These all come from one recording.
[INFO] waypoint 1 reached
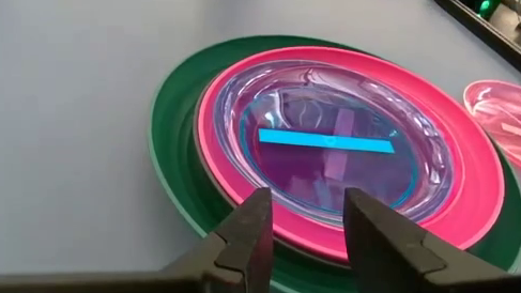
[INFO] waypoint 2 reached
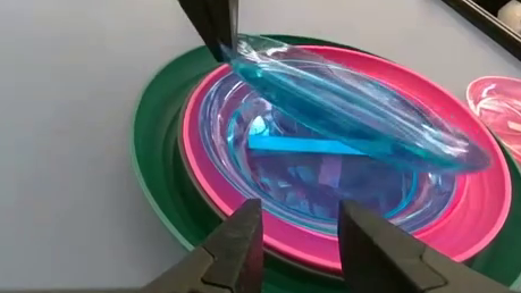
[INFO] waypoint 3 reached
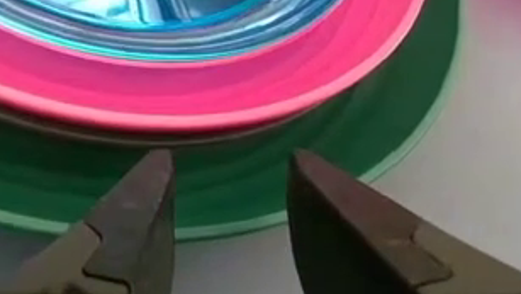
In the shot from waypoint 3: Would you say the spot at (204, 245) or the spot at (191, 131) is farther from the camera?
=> spot at (204, 245)
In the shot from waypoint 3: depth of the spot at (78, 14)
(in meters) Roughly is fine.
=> 0.12
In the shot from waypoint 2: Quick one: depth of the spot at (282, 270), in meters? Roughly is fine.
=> 0.16
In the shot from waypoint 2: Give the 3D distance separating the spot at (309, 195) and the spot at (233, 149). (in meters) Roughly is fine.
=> 0.05
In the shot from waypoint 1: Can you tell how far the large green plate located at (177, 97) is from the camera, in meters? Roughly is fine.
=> 0.23
